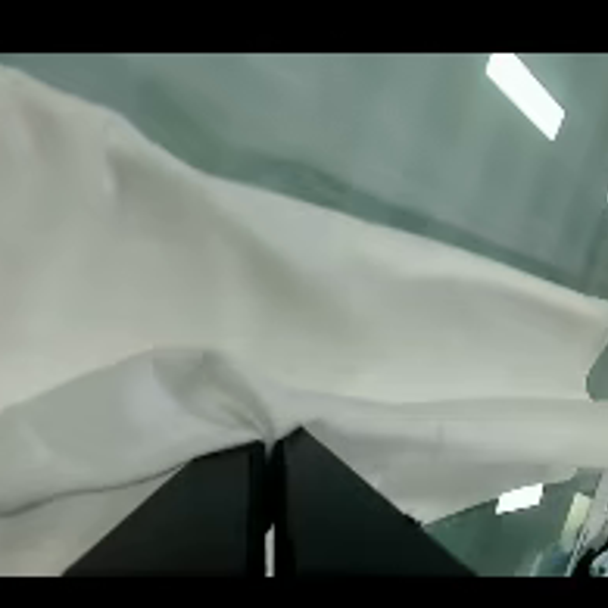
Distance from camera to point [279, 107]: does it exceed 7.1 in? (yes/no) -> Yes.
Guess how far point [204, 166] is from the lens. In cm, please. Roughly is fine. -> 25 cm or so.
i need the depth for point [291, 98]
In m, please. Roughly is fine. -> Estimated at 0.27 m.
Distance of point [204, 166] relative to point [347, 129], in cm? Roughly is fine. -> approx 8 cm
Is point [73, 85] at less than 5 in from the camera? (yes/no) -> No.
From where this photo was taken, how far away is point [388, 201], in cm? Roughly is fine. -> Close to 34 cm.
